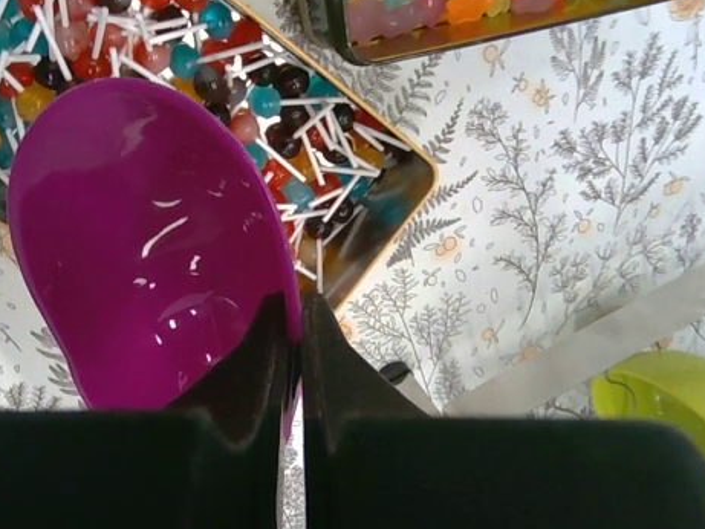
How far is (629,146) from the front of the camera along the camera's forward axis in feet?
1.198

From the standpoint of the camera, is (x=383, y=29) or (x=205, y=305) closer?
(x=205, y=305)

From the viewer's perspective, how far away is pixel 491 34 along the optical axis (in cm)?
24.4

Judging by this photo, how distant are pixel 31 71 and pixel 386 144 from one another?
157 mm

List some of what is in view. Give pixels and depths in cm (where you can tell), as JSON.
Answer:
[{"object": "magenta scoop", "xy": [152, 240], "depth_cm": 14.2}, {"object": "green bowl", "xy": [685, 418]}]

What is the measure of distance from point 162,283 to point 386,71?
179mm

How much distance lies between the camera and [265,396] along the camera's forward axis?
85mm

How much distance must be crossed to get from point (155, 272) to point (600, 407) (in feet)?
1.132

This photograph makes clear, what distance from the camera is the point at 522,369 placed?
1.114 ft

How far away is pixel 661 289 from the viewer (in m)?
0.355

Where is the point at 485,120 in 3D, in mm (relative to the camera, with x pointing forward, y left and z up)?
(320, -70, 77)

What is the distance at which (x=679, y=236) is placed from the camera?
1.370 feet

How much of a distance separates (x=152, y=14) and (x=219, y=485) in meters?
0.228

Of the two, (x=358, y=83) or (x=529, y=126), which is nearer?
(x=358, y=83)

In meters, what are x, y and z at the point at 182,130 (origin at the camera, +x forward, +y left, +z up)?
(0.121, 0.035, 0.028)

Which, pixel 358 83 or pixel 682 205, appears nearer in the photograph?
pixel 358 83

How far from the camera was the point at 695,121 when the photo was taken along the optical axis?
1.232 feet

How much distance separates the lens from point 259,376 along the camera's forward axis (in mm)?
92
